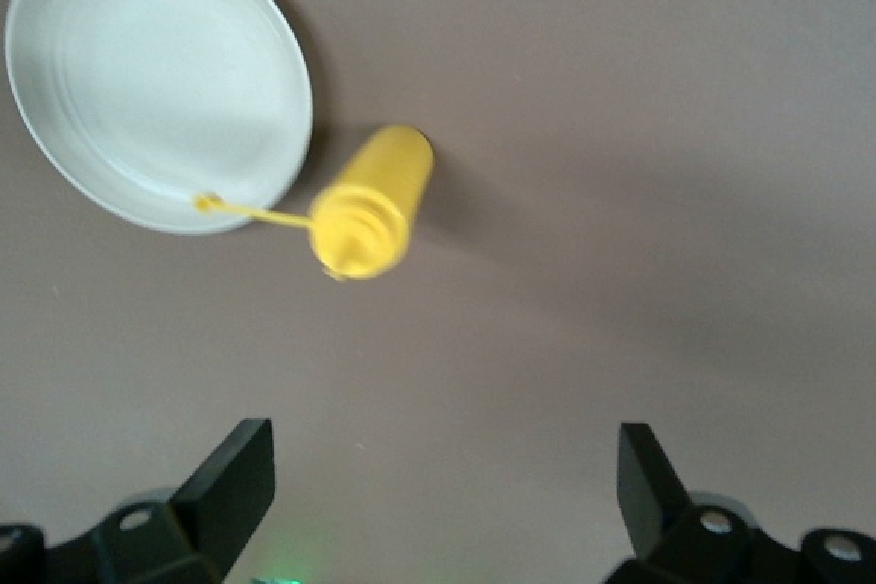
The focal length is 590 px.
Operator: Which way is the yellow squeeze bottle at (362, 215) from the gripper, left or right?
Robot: left
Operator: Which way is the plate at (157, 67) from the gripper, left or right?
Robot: left
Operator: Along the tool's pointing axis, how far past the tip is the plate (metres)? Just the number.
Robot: 0.25
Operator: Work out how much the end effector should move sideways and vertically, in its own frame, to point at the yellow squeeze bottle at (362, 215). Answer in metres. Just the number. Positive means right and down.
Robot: [-0.05, -0.05]
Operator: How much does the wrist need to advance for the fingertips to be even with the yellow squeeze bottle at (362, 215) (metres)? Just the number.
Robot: 0.12
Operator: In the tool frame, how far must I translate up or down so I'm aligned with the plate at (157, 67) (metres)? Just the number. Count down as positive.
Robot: -0.14
